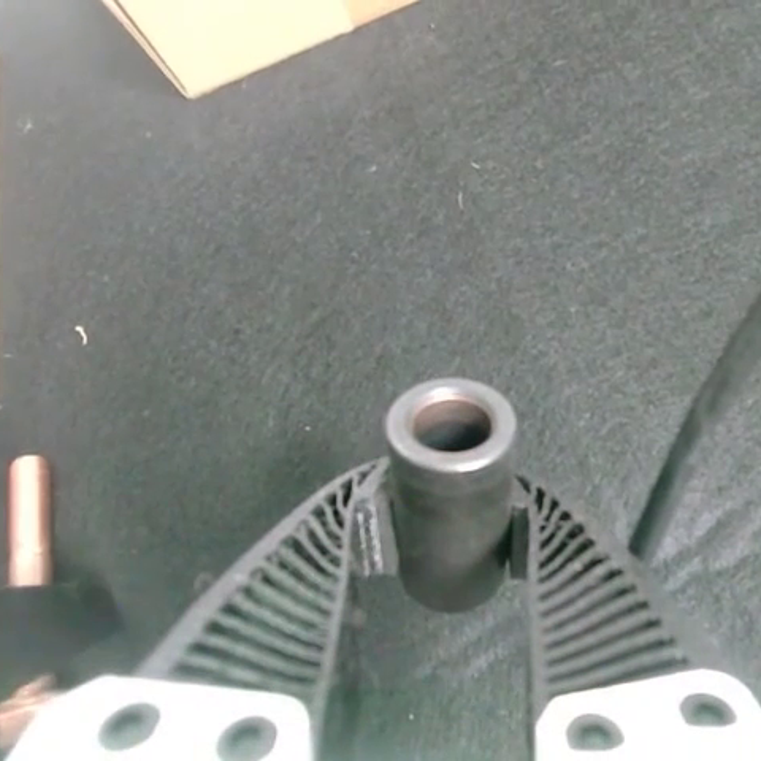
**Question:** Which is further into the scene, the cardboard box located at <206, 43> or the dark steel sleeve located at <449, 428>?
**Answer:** The cardboard box

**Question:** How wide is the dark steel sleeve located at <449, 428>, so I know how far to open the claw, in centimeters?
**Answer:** 1.9cm

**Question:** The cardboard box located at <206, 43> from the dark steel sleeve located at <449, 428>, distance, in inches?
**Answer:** 6.6in

